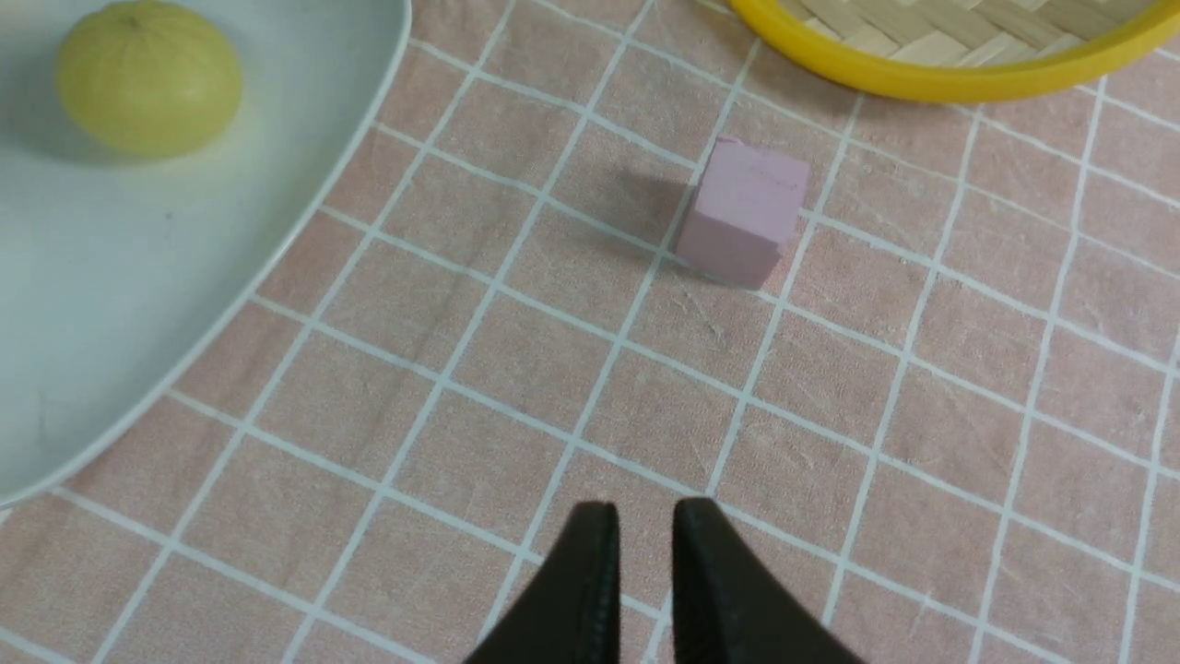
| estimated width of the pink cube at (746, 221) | 3.6 centimeters |
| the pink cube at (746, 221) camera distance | 27.8 centimeters |
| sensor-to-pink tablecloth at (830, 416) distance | 29.2 centimeters |
